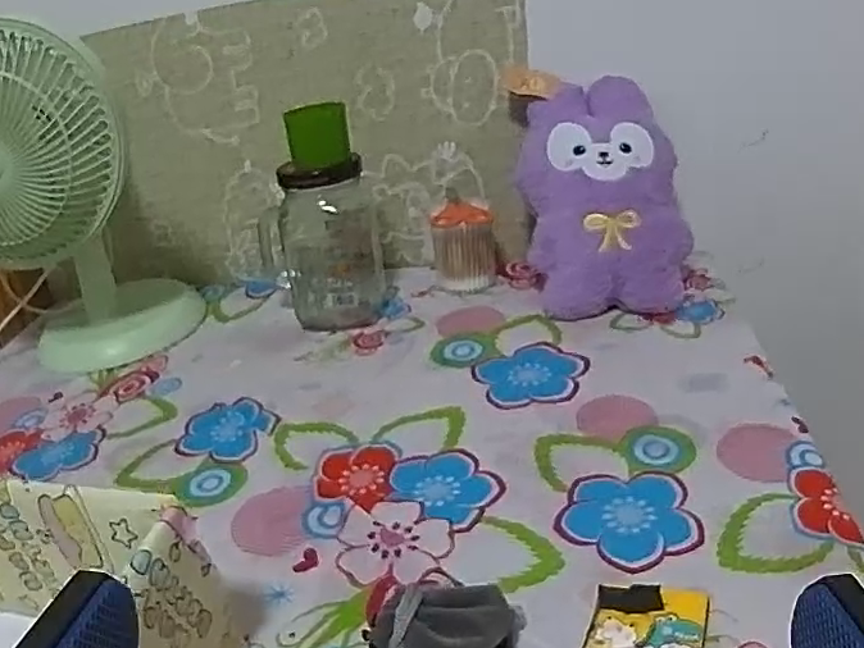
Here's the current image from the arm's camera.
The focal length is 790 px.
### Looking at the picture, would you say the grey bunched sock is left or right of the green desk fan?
Right.

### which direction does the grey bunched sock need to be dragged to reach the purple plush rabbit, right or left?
Right.

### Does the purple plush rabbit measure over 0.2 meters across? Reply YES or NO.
NO.

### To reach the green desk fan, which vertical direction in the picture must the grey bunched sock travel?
Up.

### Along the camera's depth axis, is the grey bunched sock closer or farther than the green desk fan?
Closer.

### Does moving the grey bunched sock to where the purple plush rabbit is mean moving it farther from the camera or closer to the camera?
Farther.

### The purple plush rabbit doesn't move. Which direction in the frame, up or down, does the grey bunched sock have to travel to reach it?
Up.

